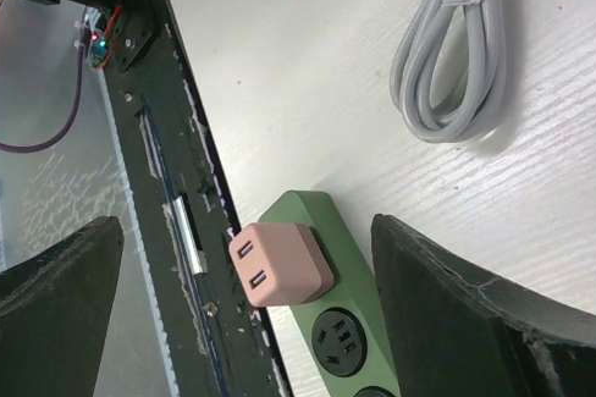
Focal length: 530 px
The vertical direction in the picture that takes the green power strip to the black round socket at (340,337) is down.
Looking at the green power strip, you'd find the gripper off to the left in this shot.
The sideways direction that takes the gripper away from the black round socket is left.
